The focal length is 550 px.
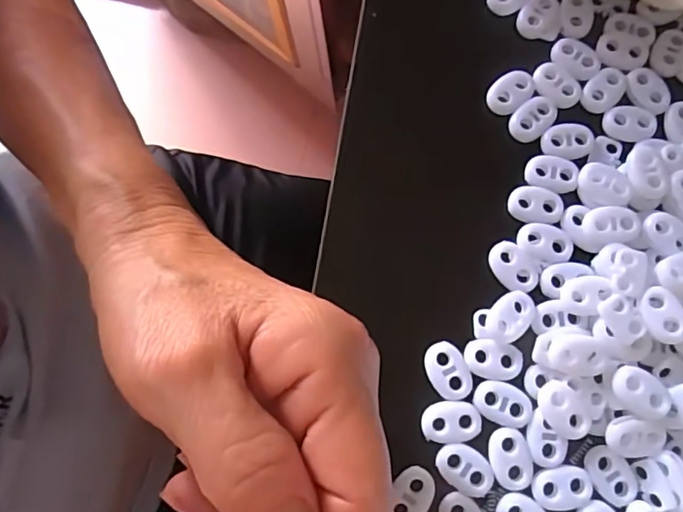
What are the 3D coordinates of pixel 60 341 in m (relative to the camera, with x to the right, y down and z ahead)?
(-0.136, 0.042, 0.281)

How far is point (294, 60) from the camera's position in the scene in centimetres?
89.0

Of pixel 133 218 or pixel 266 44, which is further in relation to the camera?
pixel 266 44

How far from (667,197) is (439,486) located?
0.146 metres

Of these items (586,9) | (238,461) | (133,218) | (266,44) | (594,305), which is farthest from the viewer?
(266,44)

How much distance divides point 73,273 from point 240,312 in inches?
7.14

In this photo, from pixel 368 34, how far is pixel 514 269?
208 millimetres

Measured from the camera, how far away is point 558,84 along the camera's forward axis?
23.3cm

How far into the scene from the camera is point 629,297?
204mm

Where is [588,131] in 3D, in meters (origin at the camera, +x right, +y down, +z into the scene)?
(0.106, -0.053, 0.229)

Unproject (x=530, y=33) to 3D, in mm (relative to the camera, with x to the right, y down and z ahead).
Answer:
(85, -100, 244)

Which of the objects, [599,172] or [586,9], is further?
[586,9]

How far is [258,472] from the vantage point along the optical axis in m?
0.129

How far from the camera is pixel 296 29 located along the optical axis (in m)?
0.809

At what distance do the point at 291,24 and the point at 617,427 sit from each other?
0.744m

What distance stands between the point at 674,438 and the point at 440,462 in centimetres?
9.0

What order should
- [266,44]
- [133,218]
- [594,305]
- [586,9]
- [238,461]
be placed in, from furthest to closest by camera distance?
[266,44], [586,9], [594,305], [133,218], [238,461]

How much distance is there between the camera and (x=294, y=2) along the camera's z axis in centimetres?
74.7

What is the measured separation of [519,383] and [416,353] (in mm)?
42

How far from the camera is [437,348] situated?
0.702 feet

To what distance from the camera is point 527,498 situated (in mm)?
201

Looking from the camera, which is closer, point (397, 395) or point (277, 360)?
point (277, 360)

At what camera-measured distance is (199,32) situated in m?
1.096
